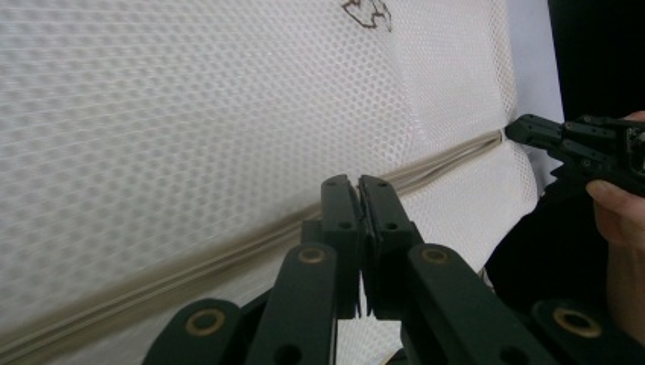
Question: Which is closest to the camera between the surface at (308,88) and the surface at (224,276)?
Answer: the surface at (224,276)

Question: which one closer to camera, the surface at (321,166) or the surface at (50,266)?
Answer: the surface at (50,266)

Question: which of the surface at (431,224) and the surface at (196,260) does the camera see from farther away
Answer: the surface at (431,224)

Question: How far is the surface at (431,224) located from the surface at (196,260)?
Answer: 16.1 centimeters

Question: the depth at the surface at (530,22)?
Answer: 37.7 centimeters

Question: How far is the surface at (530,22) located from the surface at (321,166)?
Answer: 36.5 centimeters

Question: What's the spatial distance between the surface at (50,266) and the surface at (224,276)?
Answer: 5.0 centimeters

